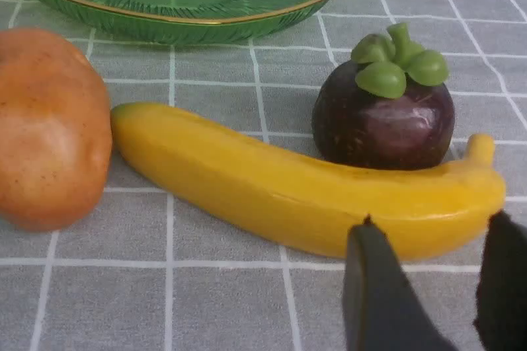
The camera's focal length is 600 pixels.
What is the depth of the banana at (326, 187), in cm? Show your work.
Physical span: about 15.5 cm
Edges: (135, 170), (501, 204)
Span in the image = sqrt((501 - 135)^2 + (204 - 170)^2) = 368 px
Depth = focal length * physical span / span in the image = 600 * 15.5 / 368 = 25.3 cm
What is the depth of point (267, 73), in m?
0.350
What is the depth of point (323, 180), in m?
0.237
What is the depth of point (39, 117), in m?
0.222
